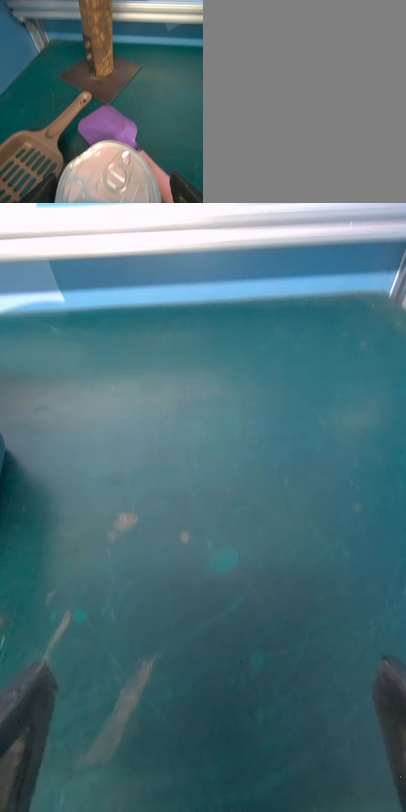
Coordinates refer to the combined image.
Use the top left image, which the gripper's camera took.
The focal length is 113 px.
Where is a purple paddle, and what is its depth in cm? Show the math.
Position in the image: (106, 126)
Endpoints: (78, 123), (137, 129)
Size in pixels = sqrt((137 - 78)**2 + (129 - 123)**2) = 59 px
Real size ~ 8.9 cm
Distance from the camera = focal length * real size / size in pixels = 113 * 8.9 / 59 = 17.0 cm
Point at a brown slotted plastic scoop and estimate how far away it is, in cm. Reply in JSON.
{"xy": [10, 167], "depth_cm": 14.5}
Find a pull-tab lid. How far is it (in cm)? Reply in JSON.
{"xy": [108, 175], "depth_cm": 8.8}
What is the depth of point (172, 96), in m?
0.221
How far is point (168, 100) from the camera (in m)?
0.214
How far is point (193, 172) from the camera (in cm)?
14.3
